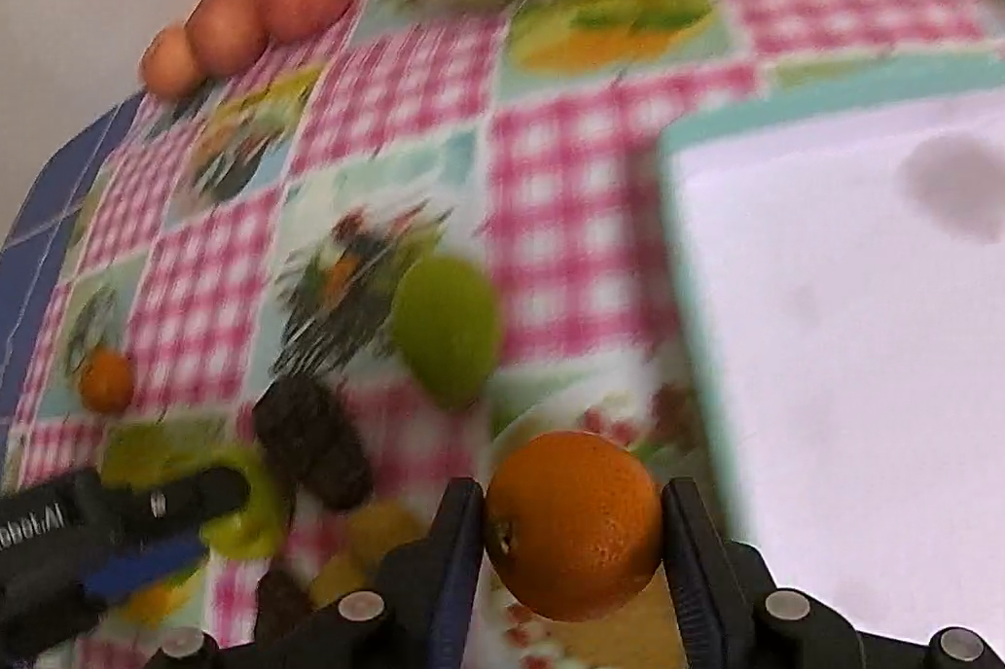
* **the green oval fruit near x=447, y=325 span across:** 4 centimeters
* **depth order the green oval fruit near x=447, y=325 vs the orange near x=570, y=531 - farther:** the green oval fruit
